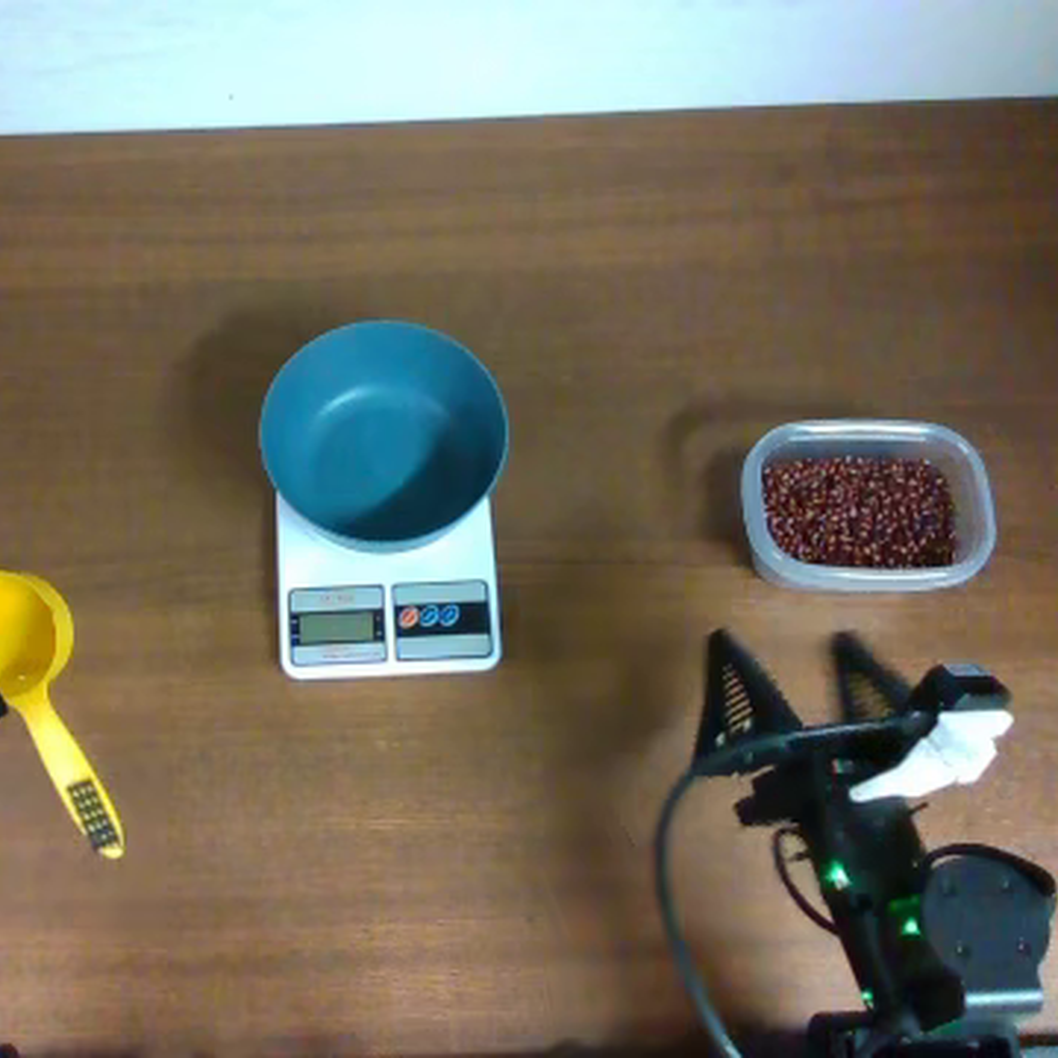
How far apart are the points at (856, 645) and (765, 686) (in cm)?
10.6
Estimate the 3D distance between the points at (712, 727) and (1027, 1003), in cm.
20.2
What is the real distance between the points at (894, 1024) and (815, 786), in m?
0.116
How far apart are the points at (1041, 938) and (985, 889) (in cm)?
2.9
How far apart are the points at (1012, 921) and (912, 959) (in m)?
0.050
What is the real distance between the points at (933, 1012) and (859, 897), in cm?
7.6
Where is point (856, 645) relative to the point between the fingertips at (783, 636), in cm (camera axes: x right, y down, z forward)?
4.6, 0.6, 1.2
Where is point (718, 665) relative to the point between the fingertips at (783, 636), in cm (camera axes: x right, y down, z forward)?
-4.5, 1.4, -3.0
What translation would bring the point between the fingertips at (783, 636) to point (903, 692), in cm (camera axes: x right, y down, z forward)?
6.2, 3.0, -1.6
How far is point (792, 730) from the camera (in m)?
0.681
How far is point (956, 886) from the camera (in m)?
0.601
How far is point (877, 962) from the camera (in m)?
0.664
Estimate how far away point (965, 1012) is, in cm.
58.3
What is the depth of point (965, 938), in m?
0.590
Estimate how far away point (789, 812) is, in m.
0.717
